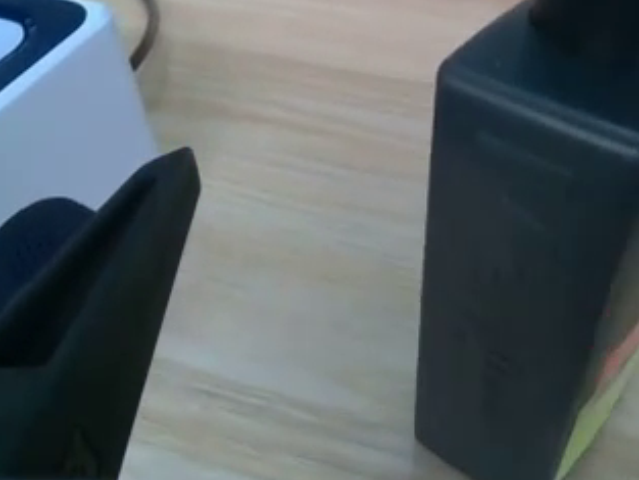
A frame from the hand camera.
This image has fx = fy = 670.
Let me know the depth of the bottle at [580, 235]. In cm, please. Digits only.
9.5
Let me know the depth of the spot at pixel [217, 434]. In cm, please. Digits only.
18.6
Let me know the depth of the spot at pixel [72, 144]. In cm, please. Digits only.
18.9
